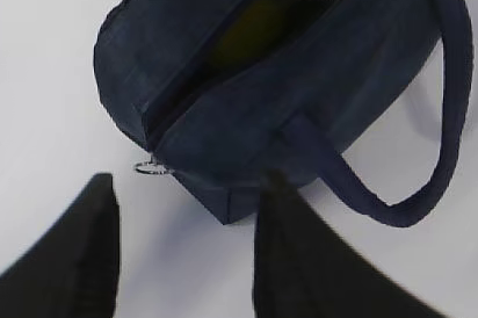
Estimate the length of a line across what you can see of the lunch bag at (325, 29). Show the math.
Real span: about 19.5 cm
Edge pixels: (104, 21), (471, 35)
Span in the image = sqrt((471 - 104)^2 + (35 - 21)^2) = 367 px
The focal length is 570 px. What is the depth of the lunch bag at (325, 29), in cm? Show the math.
Distance = focal length * real span / span in the image = 570 * 19.5 / 367 = 30.3 cm
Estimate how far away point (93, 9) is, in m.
0.520
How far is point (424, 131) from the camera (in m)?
0.452
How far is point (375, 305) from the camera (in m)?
0.072
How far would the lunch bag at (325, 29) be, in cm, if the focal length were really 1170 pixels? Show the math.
Distance = focal length * real span / span in the image = 1170 * 19.5 / 367 = 62.2 cm
